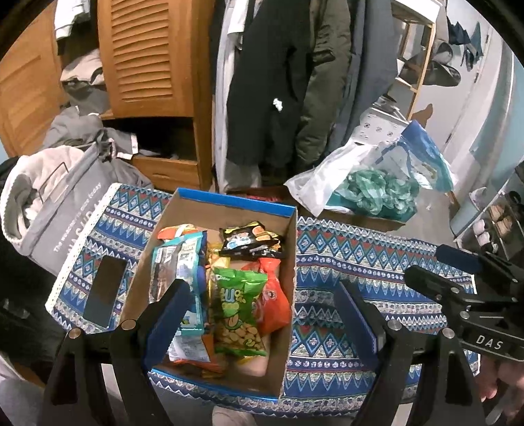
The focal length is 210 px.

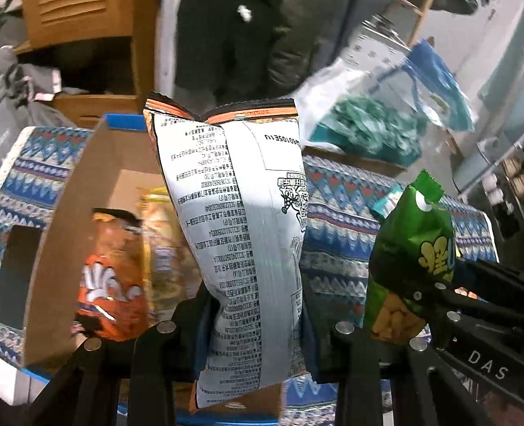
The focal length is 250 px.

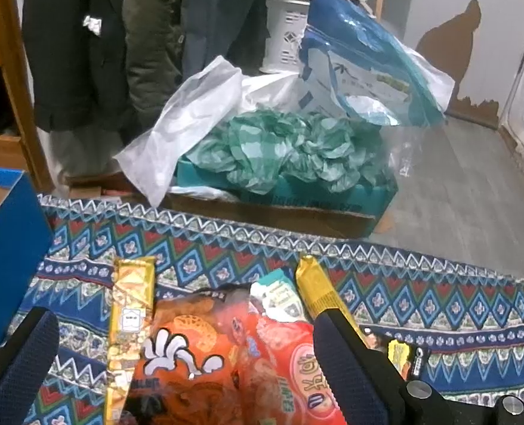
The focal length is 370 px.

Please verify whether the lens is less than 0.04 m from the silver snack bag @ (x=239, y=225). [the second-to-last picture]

no

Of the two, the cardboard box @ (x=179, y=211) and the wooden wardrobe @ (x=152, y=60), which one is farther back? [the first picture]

the wooden wardrobe

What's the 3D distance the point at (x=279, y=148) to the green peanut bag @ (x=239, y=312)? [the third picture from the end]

approximately 0.492 m

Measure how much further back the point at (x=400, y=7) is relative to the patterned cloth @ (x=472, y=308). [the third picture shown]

approximately 0.554 m

